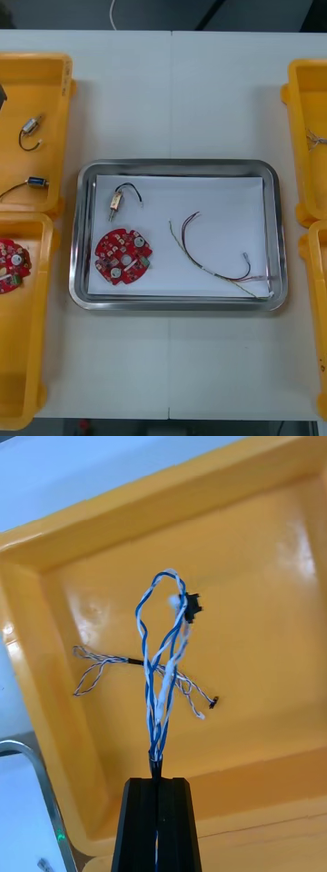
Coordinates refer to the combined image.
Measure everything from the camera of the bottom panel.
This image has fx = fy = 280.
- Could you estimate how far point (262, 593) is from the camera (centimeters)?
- About 27.9 centimeters from the camera.
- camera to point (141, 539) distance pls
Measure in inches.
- The depth is 11.3 inches.
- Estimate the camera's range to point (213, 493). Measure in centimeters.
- About 25.1 centimeters.
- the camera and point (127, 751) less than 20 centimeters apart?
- No.
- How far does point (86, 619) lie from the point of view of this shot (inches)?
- Roughly 11.8 inches.
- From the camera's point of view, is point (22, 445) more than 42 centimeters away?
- No.
